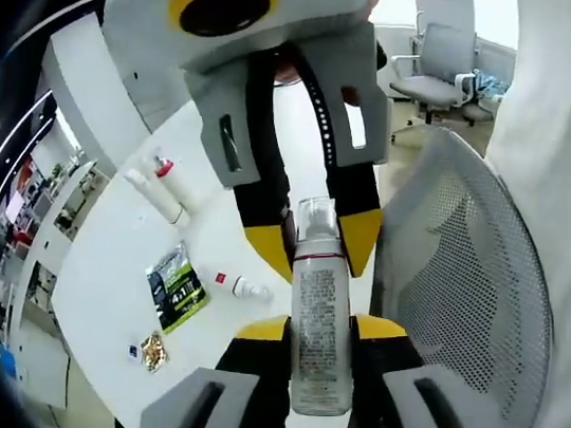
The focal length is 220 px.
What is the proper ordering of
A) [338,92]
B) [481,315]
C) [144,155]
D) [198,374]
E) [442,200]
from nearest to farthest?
[198,374]
[338,92]
[481,315]
[442,200]
[144,155]

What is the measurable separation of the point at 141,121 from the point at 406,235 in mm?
3182

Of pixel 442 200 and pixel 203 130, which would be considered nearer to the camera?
pixel 203 130

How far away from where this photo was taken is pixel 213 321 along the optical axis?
29.8cm

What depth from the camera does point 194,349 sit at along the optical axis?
27.5cm

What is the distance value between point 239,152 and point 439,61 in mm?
1816

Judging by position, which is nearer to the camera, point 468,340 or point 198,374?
point 198,374

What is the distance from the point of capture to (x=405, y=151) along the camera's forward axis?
151.2 cm

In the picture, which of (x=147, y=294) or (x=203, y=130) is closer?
(x=203, y=130)

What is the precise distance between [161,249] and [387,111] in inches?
19.06

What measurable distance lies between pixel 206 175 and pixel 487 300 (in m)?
0.60

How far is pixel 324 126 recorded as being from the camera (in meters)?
0.09

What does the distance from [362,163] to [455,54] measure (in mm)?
1754

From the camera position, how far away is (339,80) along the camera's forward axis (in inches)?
3.06

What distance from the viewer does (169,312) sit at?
324 millimetres

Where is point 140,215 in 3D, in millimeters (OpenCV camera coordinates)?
(-421, 3, 545)

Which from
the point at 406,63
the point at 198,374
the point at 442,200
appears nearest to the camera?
the point at 198,374

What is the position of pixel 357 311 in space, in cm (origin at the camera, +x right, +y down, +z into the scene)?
(8.9, 12.4, 25.3)

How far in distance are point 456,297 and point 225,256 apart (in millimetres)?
340

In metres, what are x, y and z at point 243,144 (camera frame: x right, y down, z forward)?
(-0.020, -0.032, 0.097)

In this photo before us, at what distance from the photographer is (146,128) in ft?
7.94

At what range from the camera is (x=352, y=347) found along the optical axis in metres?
0.08

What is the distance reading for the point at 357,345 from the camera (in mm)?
77
